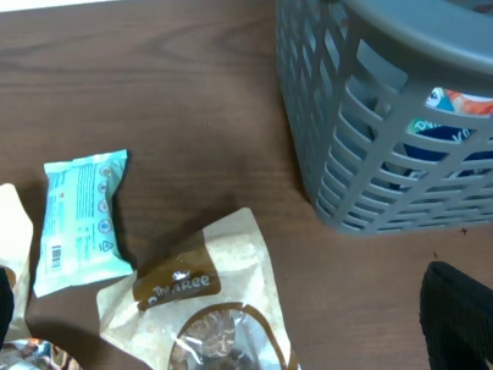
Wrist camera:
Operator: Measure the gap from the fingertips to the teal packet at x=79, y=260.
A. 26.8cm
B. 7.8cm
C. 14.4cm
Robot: A.
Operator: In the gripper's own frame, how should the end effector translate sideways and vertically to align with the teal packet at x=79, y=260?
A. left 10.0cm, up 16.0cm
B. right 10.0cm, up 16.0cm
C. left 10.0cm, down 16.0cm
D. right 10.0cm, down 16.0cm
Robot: C.
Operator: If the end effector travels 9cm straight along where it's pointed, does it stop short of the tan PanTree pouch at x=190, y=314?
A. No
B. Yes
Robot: B.
